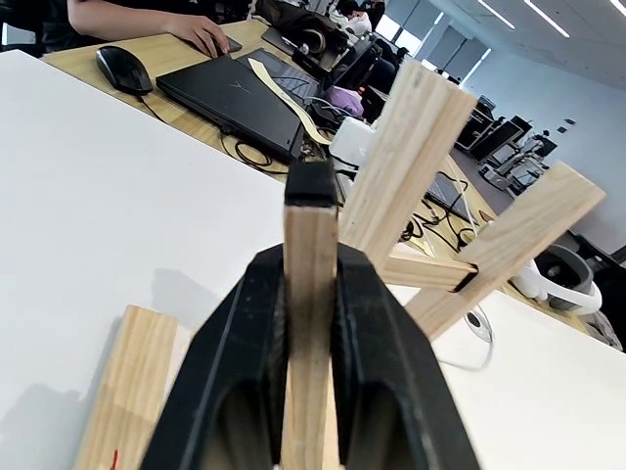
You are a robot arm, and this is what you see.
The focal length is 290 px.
**Say the depth of the clamped wooden bar located at (x=310, y=225). Use millimeters.**
66 mm

**Say the depth of pixel (x=67, y=370). Use millimeters.**
188 mm

**Say the depth of pixel (x=100, y=209). Use millimeters.**
281 mm

**Say the depth of pixel (x=231, y=170). Use millimeters.**
435 mm

**Say the depth of pixel (x=257, y=77). Use millimeters.**
763 mm

